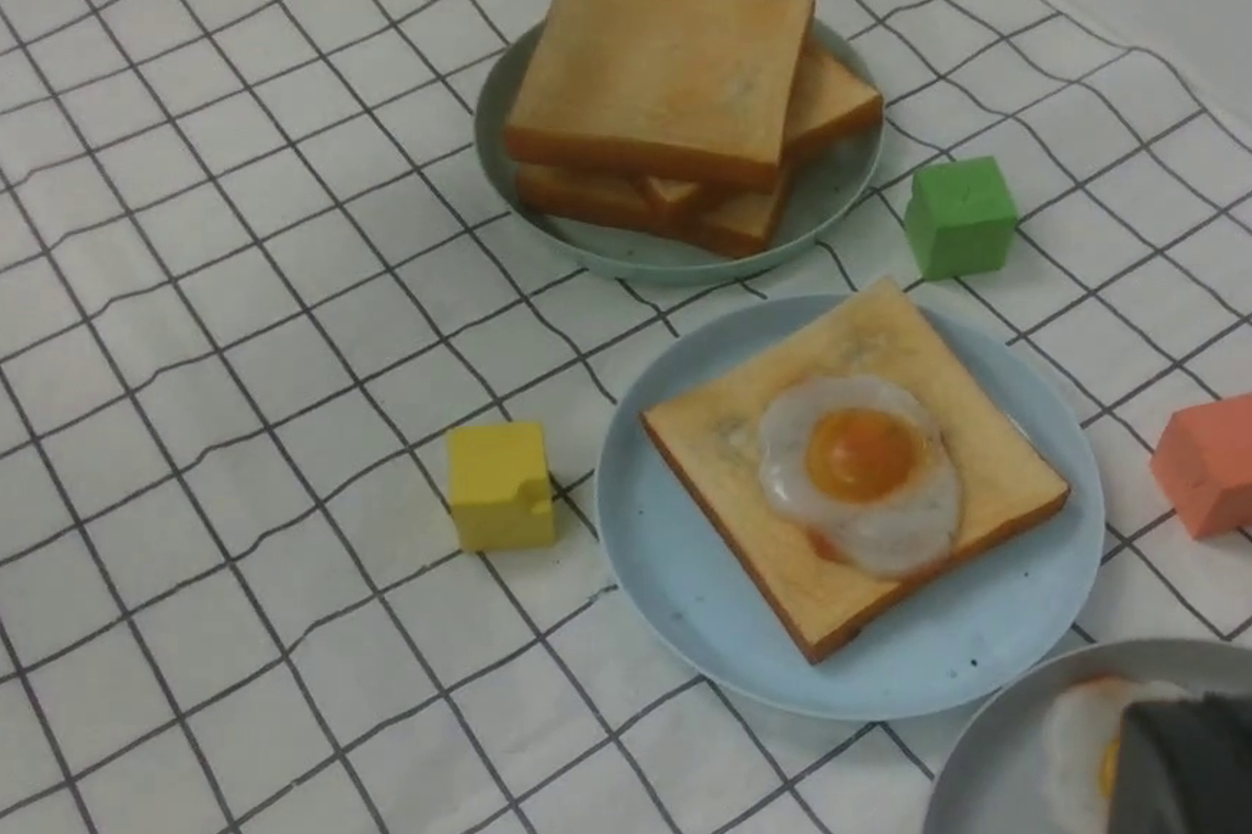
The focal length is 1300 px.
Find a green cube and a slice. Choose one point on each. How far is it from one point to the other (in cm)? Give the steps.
Green cube: pixel (964, 214), depth ≈ 53.8 cm
Slice: pixel (873, 336), depth ≈ 50.9 cm
Gap in the image plane ≈ 6.8 cm
Depth gap = 53.8 − 50.9 = 2.9 cm
Distance = √(gap in the image plane² + depth gap²) = √(6.8² + 2.9²) = 7.4 cm
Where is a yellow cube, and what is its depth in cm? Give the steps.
Location: (497, 451)
Edge pixels: (494, 425), (505, 548)
Size in pixels = √((505 − 494)² + (548 − 425)²) = 123 px
True size ≈ 4.6 cm
Depth = focal length × true size ÷ size in pixels = 1300 × 4.6 ÷ 123 = 48.6 cm
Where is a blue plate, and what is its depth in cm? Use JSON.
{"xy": [982, 620], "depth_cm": 47.0}
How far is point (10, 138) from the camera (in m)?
0.620
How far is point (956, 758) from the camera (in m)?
0.425
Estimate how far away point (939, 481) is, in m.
0.473
